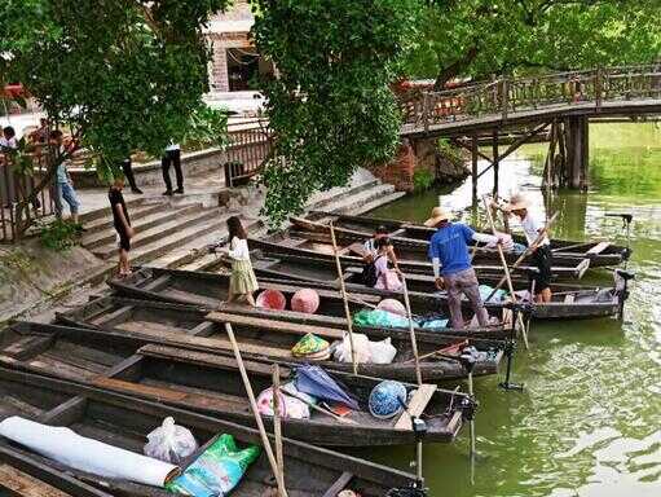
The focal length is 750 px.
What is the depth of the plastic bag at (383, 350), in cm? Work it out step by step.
Edges: (388, 337), (388, 363)
Real size: about 28.6 cm
Apparent size = 363 - 337 = 26 px
Distance from the camera = focal length * real size / apparent size = 750 * 28.6 / 26 = 825.0 cm
